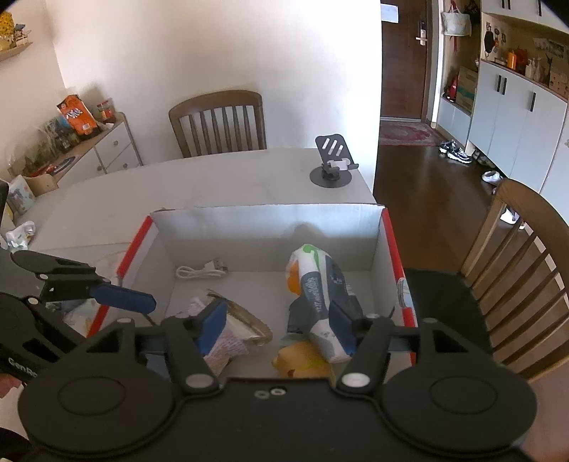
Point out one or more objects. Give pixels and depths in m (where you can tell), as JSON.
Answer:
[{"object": "black phone stand", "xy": [333, 160], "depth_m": 0.452}, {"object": "tissue pack", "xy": [317, 284], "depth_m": 0.230}, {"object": "crumpled wrapper", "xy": [20, 233]}]

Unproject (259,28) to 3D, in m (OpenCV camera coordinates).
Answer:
(-0.084, -0.923, 0.858)

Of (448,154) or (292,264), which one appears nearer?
(292,264)

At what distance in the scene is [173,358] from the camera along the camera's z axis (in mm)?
64

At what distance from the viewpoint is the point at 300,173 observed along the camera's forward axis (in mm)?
525

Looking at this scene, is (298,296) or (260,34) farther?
(260,34)

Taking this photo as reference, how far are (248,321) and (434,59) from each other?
310.7 centimetres

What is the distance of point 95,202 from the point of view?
567mm

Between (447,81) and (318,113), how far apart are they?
2.087 m

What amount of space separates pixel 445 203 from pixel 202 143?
1.594 metres

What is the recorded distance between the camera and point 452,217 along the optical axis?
4.847 feet

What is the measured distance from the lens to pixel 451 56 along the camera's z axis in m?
1.768

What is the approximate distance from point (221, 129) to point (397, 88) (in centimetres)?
226.2

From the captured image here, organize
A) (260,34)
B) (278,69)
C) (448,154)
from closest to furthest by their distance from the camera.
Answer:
1. (260,34)
2. (278,69)
3. (448,154)

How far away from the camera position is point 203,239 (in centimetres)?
32.4

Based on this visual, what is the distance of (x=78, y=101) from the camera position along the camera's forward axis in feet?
2.630

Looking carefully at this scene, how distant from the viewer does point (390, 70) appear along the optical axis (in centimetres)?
219.9

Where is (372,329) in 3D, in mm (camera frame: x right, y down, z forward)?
(32, 30, 85)
